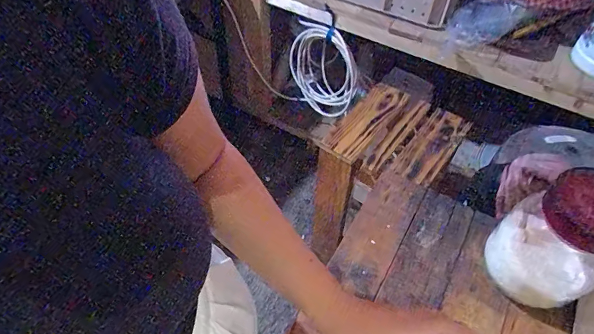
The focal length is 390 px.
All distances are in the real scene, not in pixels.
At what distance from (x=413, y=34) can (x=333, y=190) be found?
52.7 centimetres

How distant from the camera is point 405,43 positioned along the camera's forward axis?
1.12 m

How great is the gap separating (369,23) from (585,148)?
63.8cm

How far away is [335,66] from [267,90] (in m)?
0.35

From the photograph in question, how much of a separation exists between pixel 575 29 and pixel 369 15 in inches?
20.87

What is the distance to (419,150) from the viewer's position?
3.364 feet

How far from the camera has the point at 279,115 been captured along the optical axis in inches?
61.28

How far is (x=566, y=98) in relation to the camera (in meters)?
0.98

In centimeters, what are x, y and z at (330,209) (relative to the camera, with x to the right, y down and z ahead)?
(8.7, 11.1, 100.3)

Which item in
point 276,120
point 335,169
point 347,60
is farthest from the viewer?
point 276,120

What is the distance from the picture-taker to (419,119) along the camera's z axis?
1018 millimetres

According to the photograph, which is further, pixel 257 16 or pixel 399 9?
pixel 257 16

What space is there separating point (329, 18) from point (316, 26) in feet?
0.21

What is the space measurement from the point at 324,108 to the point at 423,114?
0.44 metres

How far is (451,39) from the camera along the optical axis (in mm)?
1086

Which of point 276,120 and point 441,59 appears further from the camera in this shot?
point 276,120

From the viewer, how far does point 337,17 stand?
3.722 ft

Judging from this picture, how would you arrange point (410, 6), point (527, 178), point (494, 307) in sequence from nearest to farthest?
point (494, 307)
point (527, 178)
point (410, 6)

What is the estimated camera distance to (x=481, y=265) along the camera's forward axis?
0.59m

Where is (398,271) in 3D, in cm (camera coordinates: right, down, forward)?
(15.5, 15.9, 59.2)

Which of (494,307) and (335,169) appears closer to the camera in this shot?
(494,307)

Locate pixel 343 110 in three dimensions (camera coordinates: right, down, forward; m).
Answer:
(0.160, -0.194, 1.334)

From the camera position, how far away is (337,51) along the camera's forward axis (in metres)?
1.21
